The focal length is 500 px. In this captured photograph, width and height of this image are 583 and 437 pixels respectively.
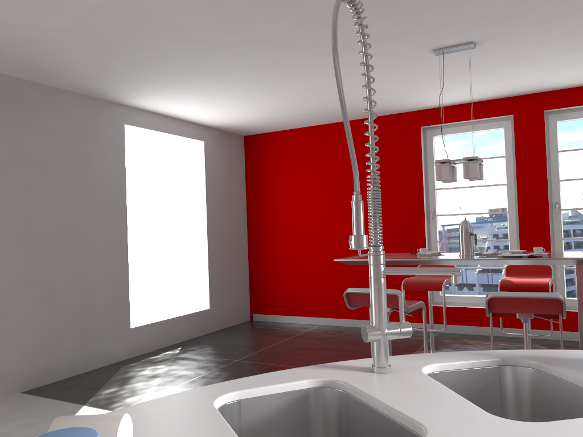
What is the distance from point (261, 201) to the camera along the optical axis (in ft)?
23.0

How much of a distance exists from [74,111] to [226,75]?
1504mm

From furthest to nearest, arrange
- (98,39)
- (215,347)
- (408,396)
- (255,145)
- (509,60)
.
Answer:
(255,145) → (215,347) → (509,60) → (98,39) → (408,396)

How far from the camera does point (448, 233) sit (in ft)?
19.4

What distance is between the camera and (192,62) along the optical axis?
13.2 feet

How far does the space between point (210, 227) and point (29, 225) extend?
2.46 meters

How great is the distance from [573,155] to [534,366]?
4.74 meters

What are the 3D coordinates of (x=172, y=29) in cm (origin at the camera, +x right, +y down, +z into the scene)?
(-79, -125, 335)

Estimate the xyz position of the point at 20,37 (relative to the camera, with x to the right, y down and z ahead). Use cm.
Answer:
(-181, -121, 338)

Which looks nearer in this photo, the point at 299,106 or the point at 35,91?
the point at 35,91

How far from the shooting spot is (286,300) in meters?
6.81

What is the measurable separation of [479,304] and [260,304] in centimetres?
287

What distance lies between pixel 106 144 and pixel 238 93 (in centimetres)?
140

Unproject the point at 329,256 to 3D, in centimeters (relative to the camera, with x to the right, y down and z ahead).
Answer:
(49, 49, 651)

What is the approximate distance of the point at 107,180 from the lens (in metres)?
4.99

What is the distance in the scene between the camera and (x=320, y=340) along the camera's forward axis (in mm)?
5629

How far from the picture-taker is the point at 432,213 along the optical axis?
593 cm

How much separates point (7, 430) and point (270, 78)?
334 cm

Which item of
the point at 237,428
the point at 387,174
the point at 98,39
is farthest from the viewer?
the point at 387,174

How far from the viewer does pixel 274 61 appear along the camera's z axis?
4.04 metres

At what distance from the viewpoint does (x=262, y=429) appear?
3.81 feet

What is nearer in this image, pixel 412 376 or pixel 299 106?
pixel 412 376

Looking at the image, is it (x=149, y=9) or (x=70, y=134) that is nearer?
(x=149, y=9)
